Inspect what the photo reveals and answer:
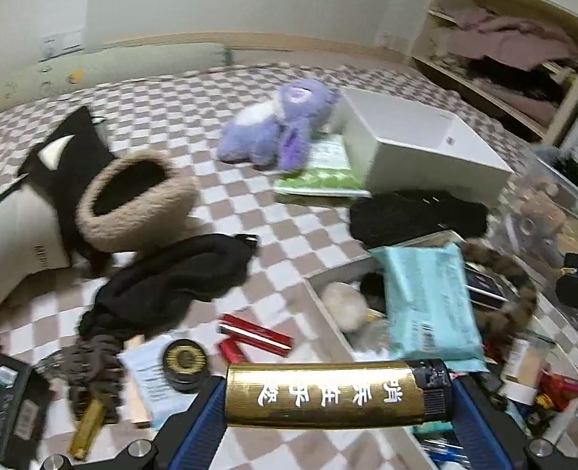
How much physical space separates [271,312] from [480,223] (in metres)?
0.411

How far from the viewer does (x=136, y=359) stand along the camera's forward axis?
0.285 meters

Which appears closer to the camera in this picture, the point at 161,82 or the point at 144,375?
the point at 144,375

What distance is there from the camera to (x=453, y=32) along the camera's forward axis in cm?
115.9

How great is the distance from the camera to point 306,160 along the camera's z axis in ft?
1.754

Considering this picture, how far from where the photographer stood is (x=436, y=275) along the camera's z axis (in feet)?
1.027

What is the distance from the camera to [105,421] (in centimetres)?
24.7

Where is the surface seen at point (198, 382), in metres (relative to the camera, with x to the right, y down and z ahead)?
(-0.085, 0.128, 0.269)

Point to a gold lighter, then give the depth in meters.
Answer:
(338, 395), 0.095 meters

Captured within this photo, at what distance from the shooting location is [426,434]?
24.9 cm

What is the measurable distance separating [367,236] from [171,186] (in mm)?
272

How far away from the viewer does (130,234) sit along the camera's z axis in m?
0.340

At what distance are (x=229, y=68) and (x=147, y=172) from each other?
0.693 metres

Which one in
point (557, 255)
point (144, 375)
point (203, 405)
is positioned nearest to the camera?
point (203, 405)

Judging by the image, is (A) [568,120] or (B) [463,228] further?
(A) [568,120]

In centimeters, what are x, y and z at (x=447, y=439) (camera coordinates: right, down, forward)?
(14.7, 19.0, 24.2)

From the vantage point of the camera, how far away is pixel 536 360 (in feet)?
0.915

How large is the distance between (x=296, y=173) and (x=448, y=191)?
27.8 cm
